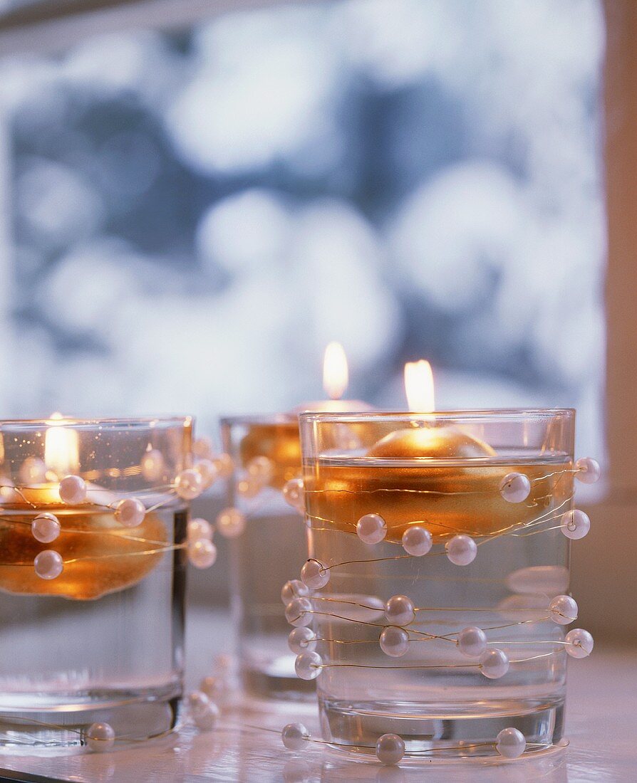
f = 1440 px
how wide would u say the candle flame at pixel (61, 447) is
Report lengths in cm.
1.0 centimetres.
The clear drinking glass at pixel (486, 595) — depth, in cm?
40.3 centimetres.
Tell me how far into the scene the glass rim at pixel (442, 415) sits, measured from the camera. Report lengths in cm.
40.3 centimetres.
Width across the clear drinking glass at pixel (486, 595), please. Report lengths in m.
0.074 metres.
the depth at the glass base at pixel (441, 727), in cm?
39.9 centimetres.
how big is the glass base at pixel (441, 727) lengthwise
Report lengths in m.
0.067 metres.
